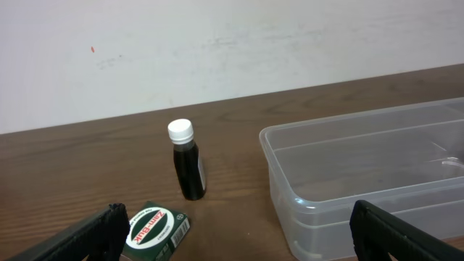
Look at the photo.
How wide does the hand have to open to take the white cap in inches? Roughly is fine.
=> 1 in.
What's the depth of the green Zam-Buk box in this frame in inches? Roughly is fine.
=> 11 in.
